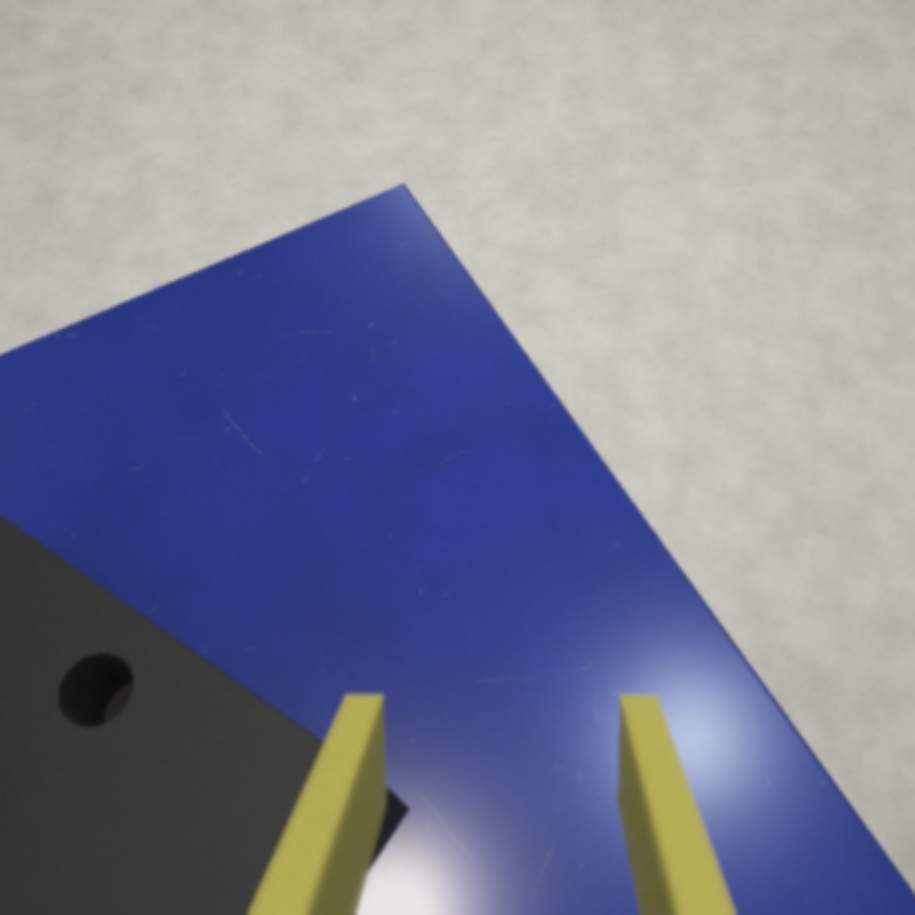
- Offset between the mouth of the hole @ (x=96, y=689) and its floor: 3.1 centimeters
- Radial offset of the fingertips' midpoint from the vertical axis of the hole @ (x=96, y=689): 11.7 centimeters
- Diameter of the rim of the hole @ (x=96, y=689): 2.0 centimeters
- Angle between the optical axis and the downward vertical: 28 degrees
